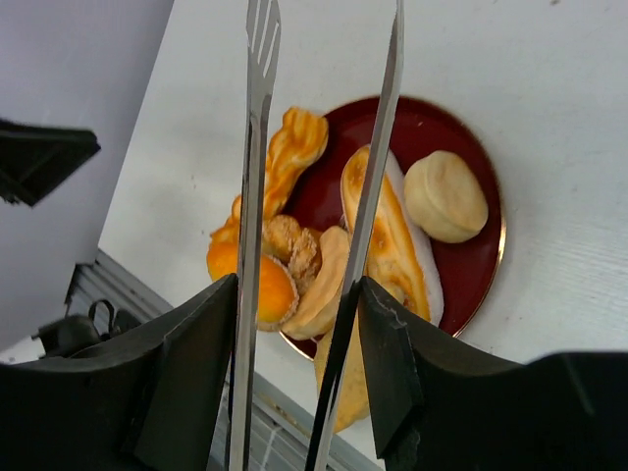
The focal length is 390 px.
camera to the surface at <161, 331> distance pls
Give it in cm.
about 8.9 cm

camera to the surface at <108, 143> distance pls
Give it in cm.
about 80.5 cm

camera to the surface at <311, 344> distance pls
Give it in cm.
about 43.7 cm

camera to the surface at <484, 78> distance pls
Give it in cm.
about 38.2 cm

